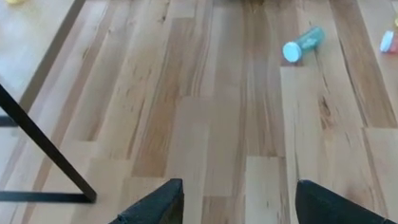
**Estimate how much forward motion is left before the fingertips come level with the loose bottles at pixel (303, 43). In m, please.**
Roughly 0.333 metres ahead of the tips.

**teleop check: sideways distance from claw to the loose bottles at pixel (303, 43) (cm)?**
Roughly 10.3 centimetres to the right.

